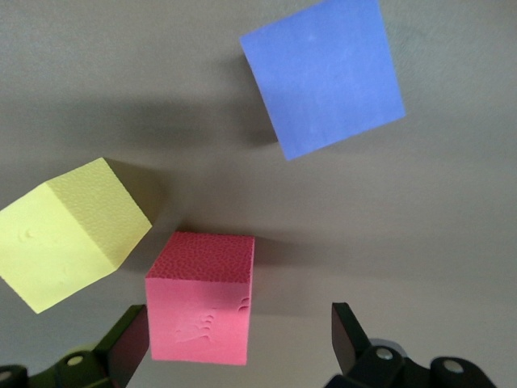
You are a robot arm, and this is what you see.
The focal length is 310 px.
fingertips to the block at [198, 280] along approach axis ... 17 mm
